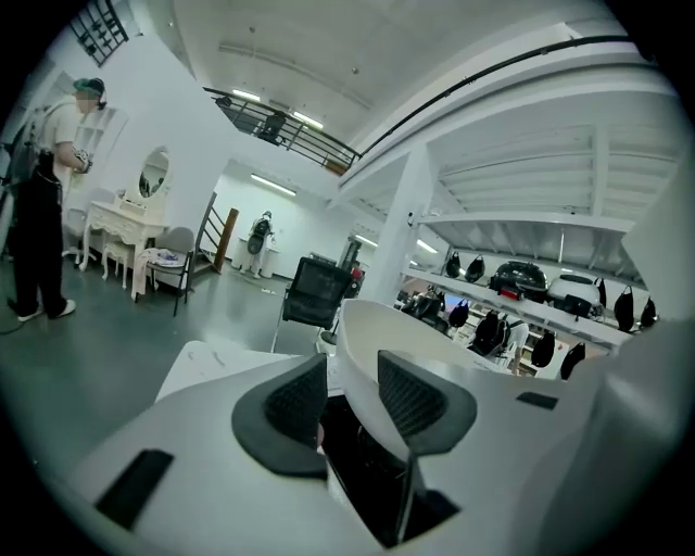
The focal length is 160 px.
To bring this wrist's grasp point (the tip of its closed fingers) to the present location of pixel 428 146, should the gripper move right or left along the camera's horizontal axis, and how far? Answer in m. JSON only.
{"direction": "right", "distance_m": 0.746}

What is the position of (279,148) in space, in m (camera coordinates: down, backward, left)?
(-2.636, -2.746, 1.432)

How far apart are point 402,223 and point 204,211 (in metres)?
2.131

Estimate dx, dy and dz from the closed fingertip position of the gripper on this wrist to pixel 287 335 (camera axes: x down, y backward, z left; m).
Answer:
(0.683, -1.780, 0.769)

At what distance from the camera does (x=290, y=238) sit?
4096mm

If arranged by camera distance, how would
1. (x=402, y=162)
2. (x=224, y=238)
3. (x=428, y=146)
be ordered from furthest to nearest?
(x=224, y=238), (x=402, y=162), (x=428, y=146)

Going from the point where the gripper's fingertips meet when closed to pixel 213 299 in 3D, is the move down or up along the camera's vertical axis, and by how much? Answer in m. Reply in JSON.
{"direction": "down", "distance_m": 0.268}

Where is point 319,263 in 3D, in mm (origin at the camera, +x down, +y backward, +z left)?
(-98, -1302, 234)

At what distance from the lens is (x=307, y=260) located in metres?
1.268

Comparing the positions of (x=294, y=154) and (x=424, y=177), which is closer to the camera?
(x=424, y=177)

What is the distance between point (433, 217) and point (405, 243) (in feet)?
0.972

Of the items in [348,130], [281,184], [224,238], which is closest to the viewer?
[224,238]

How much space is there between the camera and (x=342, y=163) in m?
3.525

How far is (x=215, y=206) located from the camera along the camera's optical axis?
3165 mm

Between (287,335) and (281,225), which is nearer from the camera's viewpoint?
(287,335)

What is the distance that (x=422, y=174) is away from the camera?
125.5cm

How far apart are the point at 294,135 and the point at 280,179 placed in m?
1.162

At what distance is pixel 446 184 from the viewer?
197.9cm

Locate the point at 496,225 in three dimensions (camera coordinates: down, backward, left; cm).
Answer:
(-29.3, -74.6, -86.3)

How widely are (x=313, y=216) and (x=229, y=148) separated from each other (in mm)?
2858

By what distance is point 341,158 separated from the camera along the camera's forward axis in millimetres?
3552

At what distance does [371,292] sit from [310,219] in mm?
3561

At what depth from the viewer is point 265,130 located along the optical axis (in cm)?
268.3

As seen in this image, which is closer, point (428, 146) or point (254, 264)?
point (428, 146)

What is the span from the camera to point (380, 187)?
2.381 m

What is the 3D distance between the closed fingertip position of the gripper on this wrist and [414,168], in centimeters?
166.4

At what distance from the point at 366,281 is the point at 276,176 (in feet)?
12.234
